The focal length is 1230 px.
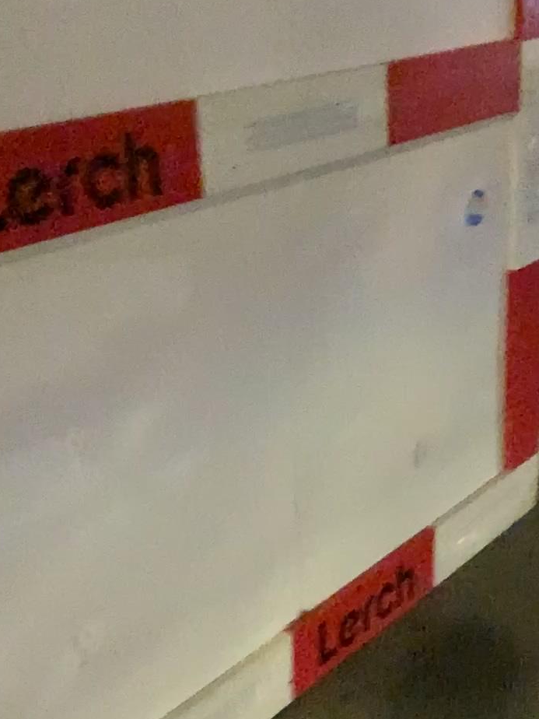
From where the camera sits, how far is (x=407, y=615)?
1292mm

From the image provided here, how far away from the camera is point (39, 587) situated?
1.26 m

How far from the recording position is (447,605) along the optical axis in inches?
51.3

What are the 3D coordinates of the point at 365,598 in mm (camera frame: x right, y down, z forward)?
(101, 250, 1282)

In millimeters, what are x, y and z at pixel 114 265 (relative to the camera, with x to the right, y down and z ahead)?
(-215, -131, 1757)

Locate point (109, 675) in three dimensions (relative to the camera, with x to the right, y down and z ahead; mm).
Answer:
(-161, 317, 1257)

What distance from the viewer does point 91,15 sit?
1.68 meters

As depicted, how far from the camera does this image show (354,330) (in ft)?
4.27

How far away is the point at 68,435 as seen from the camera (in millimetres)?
1346

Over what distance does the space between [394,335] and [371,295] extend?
0.17ft

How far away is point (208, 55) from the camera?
5.05ft

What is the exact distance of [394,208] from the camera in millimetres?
1330

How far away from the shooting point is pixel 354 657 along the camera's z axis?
4.23ft
